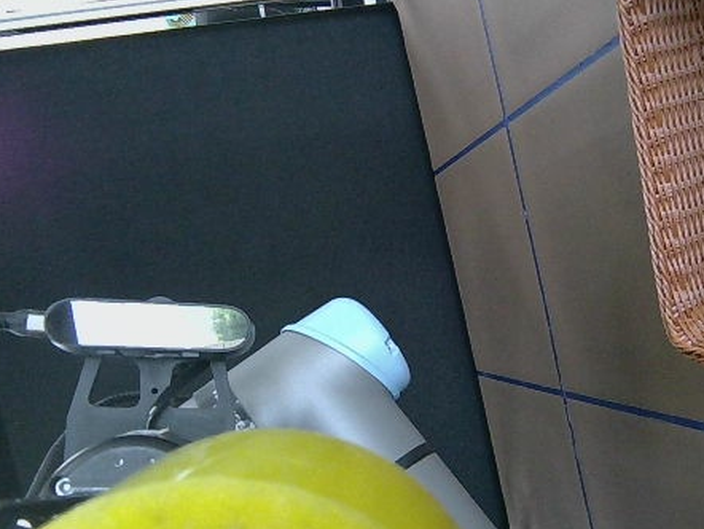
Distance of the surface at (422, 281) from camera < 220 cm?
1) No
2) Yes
2)
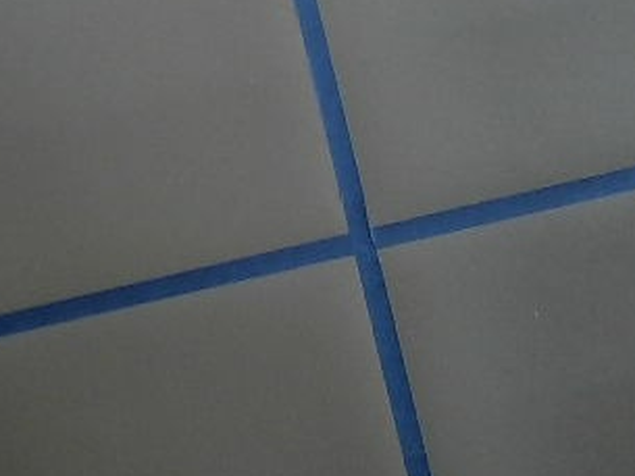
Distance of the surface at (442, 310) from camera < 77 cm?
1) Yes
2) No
1)
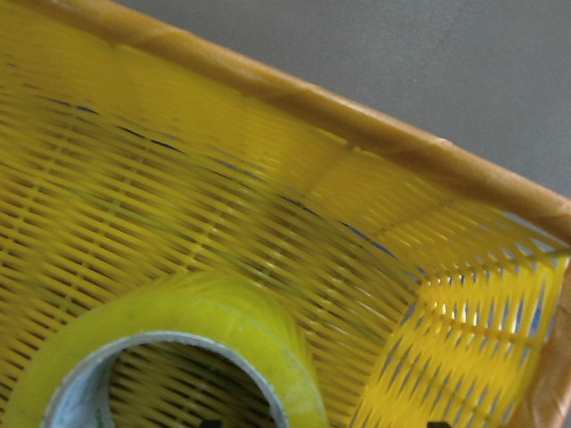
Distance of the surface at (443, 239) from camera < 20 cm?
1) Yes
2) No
1)
